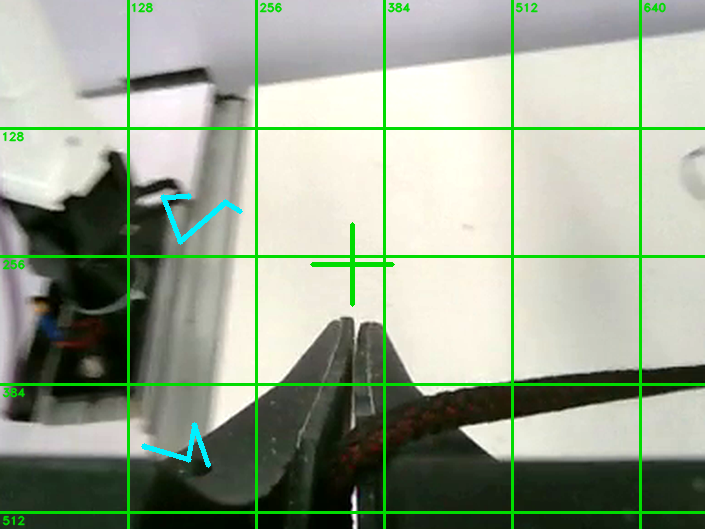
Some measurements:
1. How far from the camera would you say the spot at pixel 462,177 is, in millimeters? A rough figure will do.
637 mm
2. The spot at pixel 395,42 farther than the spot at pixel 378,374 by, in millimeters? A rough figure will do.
695 mm
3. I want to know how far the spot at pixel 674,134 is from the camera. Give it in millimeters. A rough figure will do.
636 mm
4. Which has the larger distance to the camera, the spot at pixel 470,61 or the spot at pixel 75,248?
the spot at pixel 470,61
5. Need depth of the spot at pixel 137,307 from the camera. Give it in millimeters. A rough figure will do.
592 mm
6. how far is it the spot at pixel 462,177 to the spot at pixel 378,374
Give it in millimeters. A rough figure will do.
541 mm
